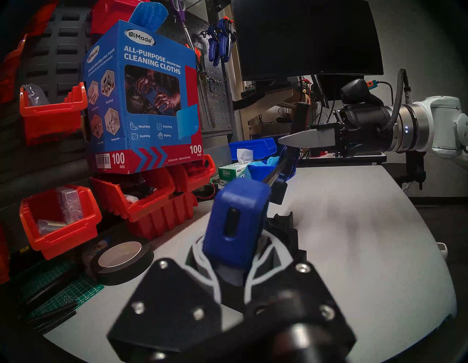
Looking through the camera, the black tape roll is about 26.5 cm away.
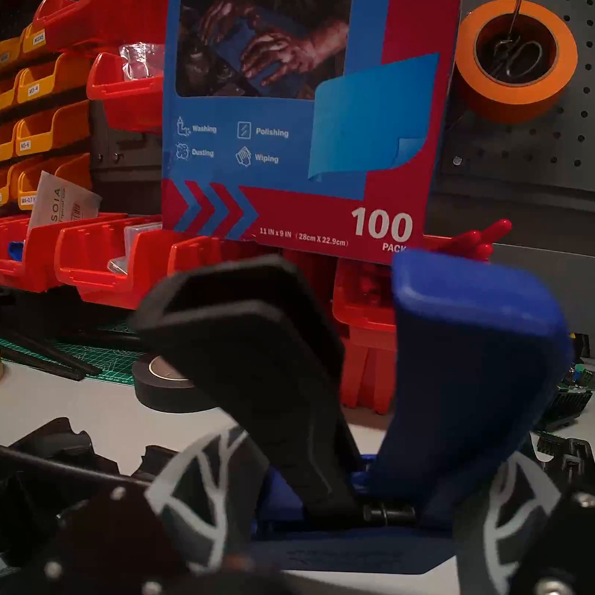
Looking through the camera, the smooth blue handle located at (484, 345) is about 5.6 cm away.
